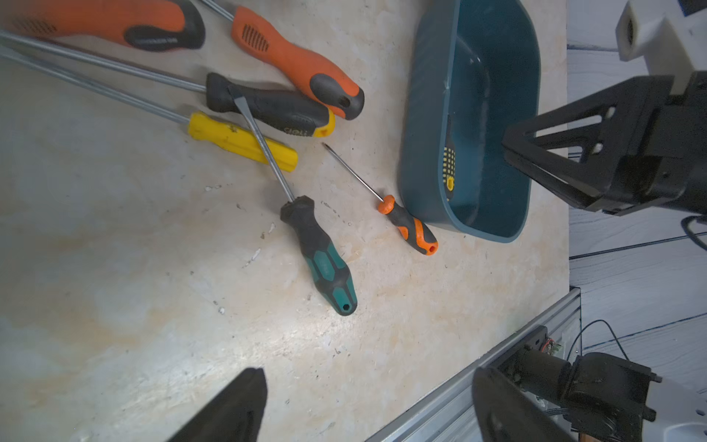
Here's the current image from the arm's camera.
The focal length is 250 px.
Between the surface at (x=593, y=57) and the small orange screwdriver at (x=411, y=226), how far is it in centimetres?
The distance from the small orange screwdriver at (x=411, y=226) to the surface at (x=593, y=57) is 60.8 centimeters.
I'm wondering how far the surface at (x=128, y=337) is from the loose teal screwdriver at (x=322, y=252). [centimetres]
Going straight from the loose teal screwdriver at (x=322, y=252) to the surface at (x=128, y=337) covers 12.3 centimeters.
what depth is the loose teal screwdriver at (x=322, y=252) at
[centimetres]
Along the camera's viewing axis, the loose teal screwdriver at (x=322, y=252) is 18.4 centimeters out.
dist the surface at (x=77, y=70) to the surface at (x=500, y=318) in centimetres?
The vector from the surface at (x=77, y=70) to the surface at (x=500, y=318) has a length of 49.3 centimeters.
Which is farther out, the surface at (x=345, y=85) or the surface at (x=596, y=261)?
Seen from the camera, of the surface at (x=345, y=85) and the surface at (x=596, y=261) the further one is the surface at (x=596, y=261).
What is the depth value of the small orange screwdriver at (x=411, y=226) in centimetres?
The small orange screwdriver at (x=411, y=226) sits 24.3 centimeters from the camera.
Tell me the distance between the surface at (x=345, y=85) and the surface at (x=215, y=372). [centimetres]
Between the surface at (x=345, y=85) and the surface at (x=215, y=372), the distance is 21.5 centimeters.
